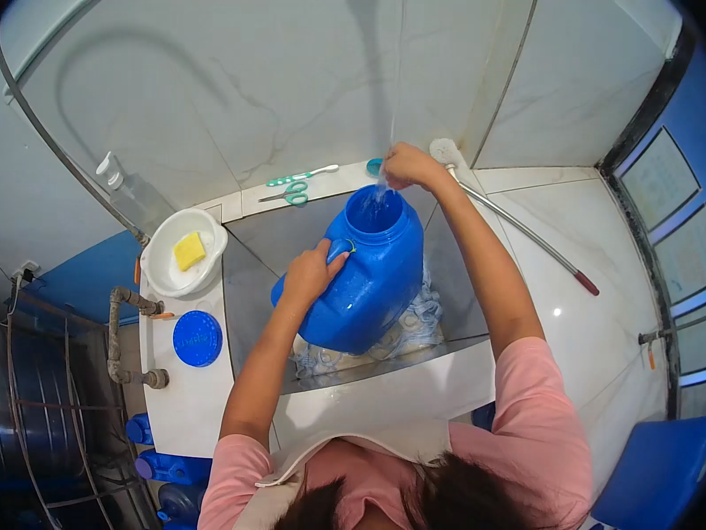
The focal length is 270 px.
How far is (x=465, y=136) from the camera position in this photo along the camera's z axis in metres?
0.592

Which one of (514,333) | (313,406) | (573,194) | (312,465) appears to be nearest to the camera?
(312,465)

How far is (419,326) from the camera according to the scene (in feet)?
2.937

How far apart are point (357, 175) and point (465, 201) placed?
37.7 cm

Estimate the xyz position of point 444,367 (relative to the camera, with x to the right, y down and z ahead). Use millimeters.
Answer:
(175, 195, 474)

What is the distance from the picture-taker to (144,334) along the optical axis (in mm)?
494

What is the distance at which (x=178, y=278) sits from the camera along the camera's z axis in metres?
0.522

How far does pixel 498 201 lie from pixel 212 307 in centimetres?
71.8

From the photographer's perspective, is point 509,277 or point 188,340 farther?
point 188,340

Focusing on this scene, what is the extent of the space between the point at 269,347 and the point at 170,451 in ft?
1.303

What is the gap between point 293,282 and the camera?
41.0 cm

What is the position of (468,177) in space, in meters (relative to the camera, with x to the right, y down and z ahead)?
(0.296, -0.223, 0.629)

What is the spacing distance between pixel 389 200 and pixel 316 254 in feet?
0.534

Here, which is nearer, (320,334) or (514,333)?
(514,333)

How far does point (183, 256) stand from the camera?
21.15 inches

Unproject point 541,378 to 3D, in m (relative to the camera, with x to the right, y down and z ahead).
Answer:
(0.181, 0.108, 0.198)

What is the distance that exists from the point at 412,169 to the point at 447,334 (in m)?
0.667

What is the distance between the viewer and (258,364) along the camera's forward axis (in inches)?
13.49

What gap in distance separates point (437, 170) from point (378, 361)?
688mm

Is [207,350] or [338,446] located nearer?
[338,446]

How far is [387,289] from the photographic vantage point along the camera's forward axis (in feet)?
1.753

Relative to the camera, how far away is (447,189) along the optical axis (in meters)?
0.312

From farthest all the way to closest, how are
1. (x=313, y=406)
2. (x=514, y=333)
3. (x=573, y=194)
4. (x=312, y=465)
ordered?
(x=573, y=194) > (x=313, y=406) > (x=514, y=333) > (x=312, y=465)
